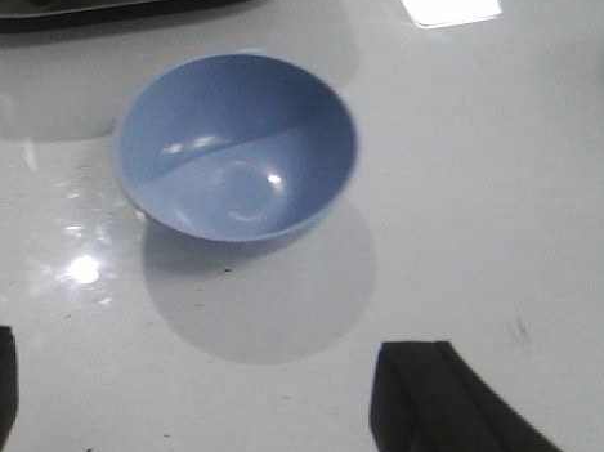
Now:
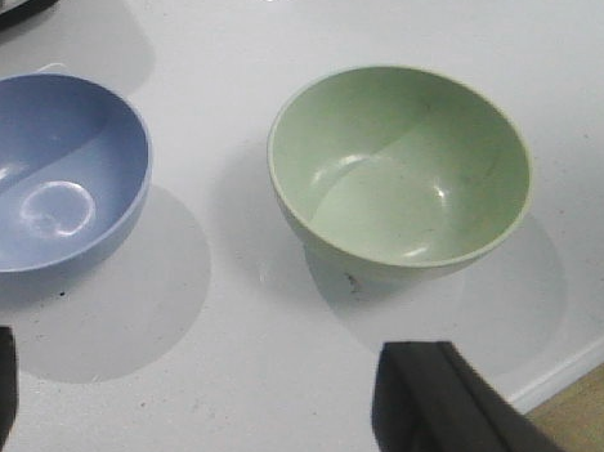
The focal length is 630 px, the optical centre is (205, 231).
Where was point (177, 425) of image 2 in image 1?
[317, 428]
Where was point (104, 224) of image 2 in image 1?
[284, 215]
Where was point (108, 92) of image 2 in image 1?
[325, 87]
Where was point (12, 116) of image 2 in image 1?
[225, 90]
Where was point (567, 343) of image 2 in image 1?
out of view
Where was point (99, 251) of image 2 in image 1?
[286, 240]
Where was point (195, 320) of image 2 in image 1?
[354, 332]
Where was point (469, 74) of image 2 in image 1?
out of view
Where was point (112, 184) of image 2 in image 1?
[301, 179]
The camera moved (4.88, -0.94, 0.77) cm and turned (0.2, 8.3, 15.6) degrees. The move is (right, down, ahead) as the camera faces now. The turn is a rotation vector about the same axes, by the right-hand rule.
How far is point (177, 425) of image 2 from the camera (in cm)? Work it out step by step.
In image 1: (317, 428)
Lens distortion: small
Without the rotation = (317, 428) rotated by (-0.2, -8.3, -15.6) degrees = (274, 402)
Disparity in x = 274 - 177 = 97 px
Pixels from centre = 274 - 205 = 69 px
Depth = (focal length × move right - pixels from centre × move ahead) / disparity = (630 × 4.88 - 69 × 0.77) / 97 = (3074.4 - 53.13) / 97 = 3021.27 / 97 = 31.1 cm
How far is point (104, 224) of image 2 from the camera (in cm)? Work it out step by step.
In image 1: (284, 215)
Lens distortion: small
Without the rotation = (284, 215) rotated by (-0.2, -8.3, -15.6) degrees = (187, 209)
Disparity in x = 187 - 104 = 83 px
Pixels from centre = 187 - 205 = -18 px
Depth = (focal length × move right - pixels from centre × move ahead) / disparity = (630 × 4.88 - (-18) × 0.77) / 83 = (3074.4 - (-13.86)) / 83 = 3088.26 / 83 = 37.2 cm
